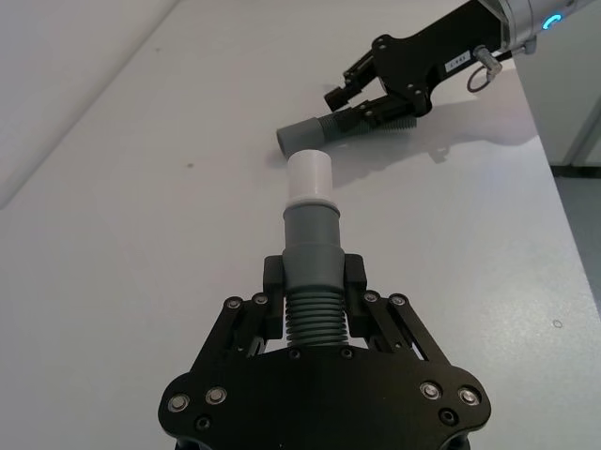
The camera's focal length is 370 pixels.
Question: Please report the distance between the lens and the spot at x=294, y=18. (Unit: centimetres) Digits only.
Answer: 52

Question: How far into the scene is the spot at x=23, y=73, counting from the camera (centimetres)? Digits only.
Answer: 37

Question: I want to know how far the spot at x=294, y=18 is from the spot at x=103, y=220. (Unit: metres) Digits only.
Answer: 0.39

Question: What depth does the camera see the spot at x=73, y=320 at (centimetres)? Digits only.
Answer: 26

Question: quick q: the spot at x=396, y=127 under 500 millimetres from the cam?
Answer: Yes

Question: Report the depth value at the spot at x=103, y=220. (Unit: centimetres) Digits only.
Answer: 31

